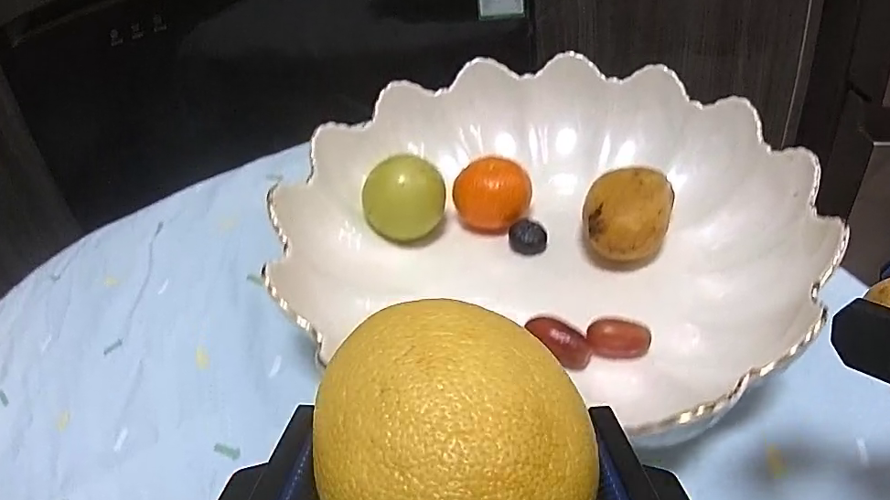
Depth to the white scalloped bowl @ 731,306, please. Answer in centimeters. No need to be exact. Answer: Approx. 26 centimeters
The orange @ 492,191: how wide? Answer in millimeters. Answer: Approx. 45 millimeters
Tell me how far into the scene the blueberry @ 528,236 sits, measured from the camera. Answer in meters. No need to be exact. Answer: Approx. 0.31 meters
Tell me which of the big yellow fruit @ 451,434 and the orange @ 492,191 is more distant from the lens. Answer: The orange
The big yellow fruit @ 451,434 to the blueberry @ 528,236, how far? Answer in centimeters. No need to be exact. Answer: Approx. 23 centimeters
